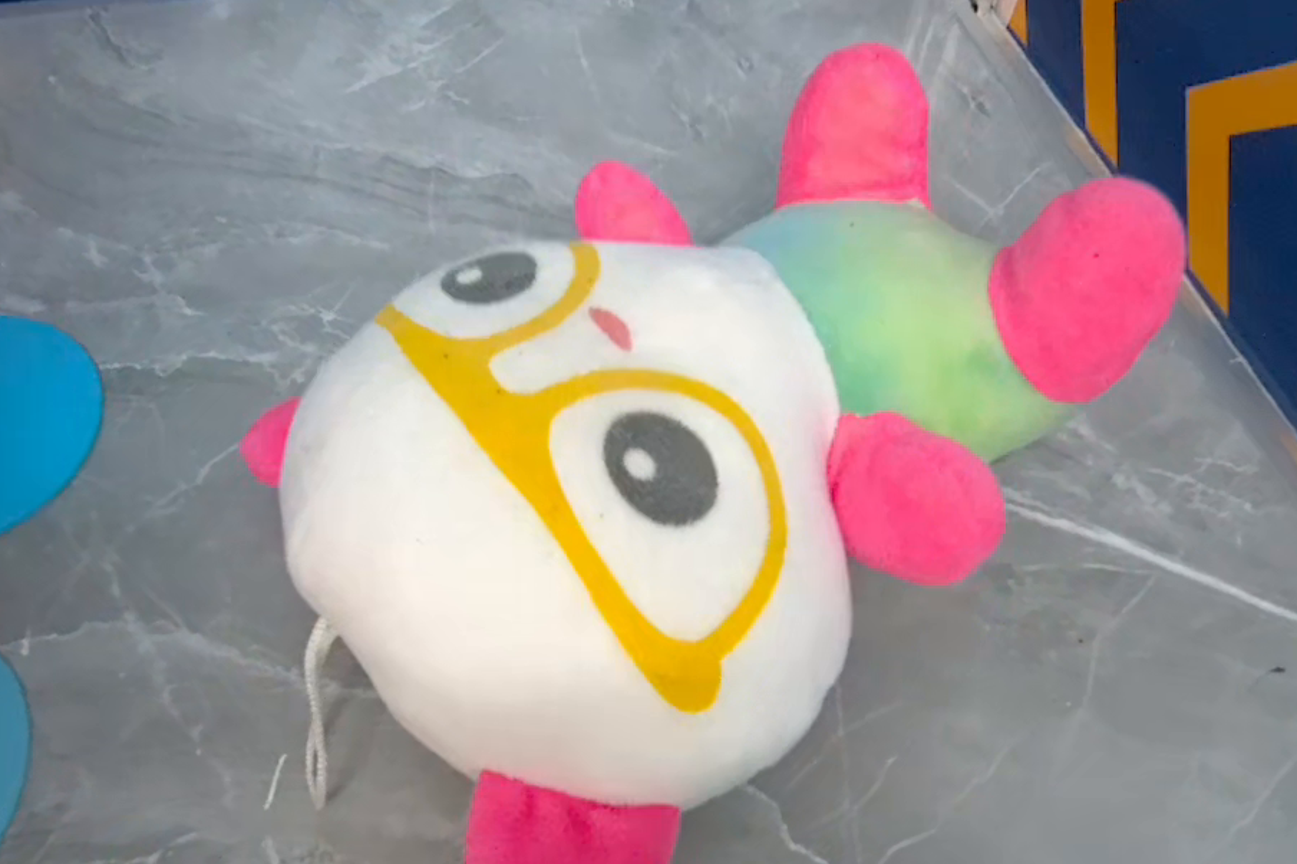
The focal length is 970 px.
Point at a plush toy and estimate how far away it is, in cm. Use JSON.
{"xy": [587, 481], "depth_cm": 16.5}
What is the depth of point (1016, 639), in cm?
24.1
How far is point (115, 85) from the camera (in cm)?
33.6
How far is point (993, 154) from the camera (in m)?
0.338
